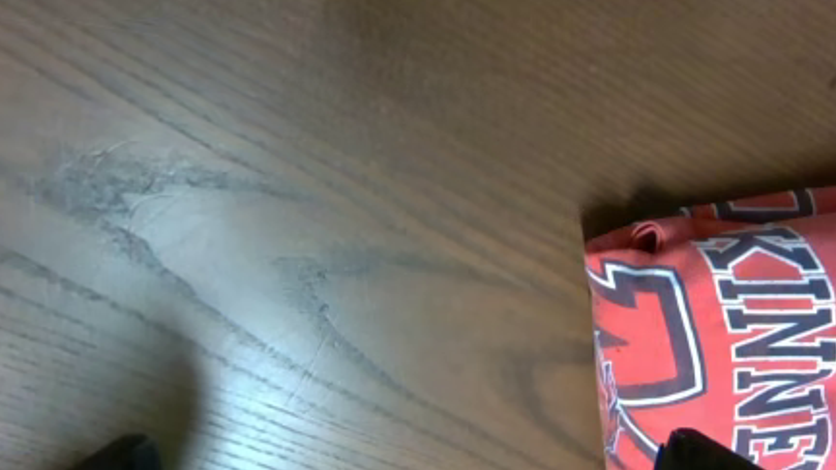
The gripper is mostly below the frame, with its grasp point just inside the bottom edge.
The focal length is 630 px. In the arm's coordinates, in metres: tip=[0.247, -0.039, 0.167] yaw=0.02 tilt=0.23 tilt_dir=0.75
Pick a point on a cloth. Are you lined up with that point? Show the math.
Cloth: at (807, 312)
Spot straight below the gripper: (336, 196)
Gap right in the picture ~ 0.172 m
Gap up in the picture ~ -0.033 m
Picture right, in the arm's axes = (cos(yaw), sin(yaw)) = (cos(0.02), sin(0.02)) = (1.000, 0.020)
Picture up, in the arm's axes = (-sin(yaw), cos(yaw)) = (-0.020, 1.000)
Move = gap right * picture right + gap up * picture up = 0.172 * (1.000, 0.020) + (-0.033) * (-0.020, 1.000) = (0.173, -0.030) m
Target = tip + move = (0.247, -0.039) + (0.173, -0.030) = (0.420, -0.069) m
Length of the move = sqrt(0.173**2 + (-0.030)**2) = 0.176 m
Lined up (within 0.02 m)? 0.176 >= 0.02, so no
